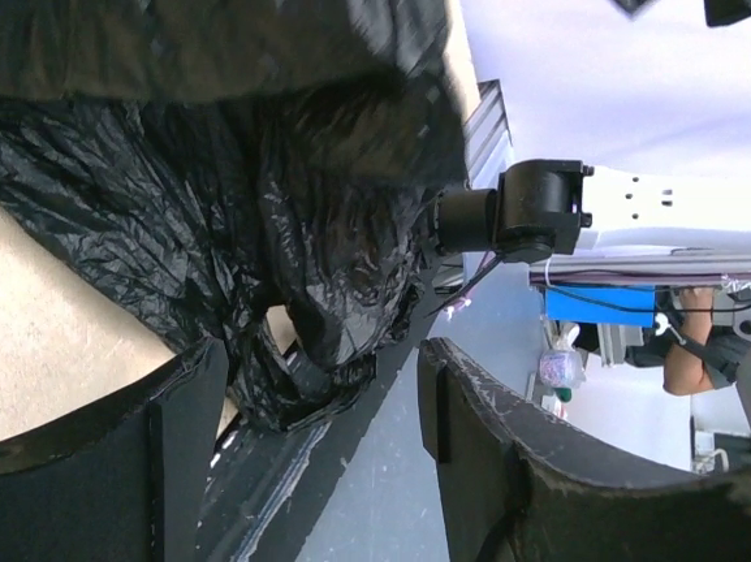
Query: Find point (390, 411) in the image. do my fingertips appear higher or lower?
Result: higher
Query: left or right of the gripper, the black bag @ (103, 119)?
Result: left
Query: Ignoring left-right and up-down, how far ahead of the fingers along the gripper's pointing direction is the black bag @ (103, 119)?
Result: roughly 0.116 metres
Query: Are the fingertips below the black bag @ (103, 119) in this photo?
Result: yes
